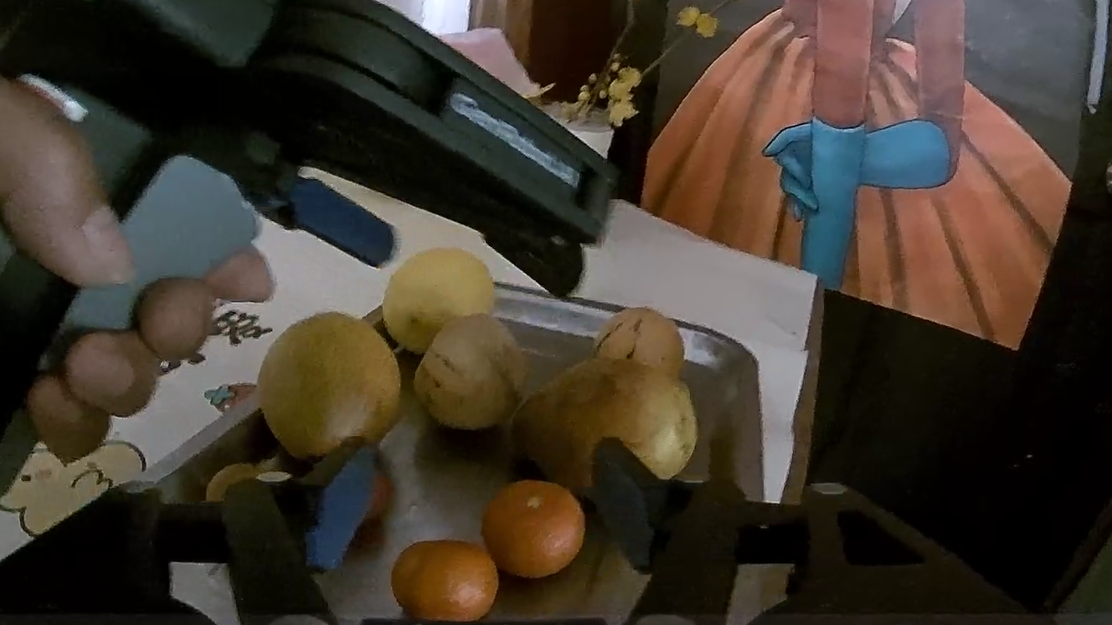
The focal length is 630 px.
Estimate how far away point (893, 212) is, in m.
0.669
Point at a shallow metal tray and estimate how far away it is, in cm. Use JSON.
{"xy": [740, 386], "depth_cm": 29.2}
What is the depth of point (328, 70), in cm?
9.4
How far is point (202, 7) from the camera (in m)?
0.084
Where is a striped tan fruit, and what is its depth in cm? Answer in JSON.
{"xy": [472, 371], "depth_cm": 23.7}
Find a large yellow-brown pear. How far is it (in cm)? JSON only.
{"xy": [330, 386], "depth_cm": 21.4}
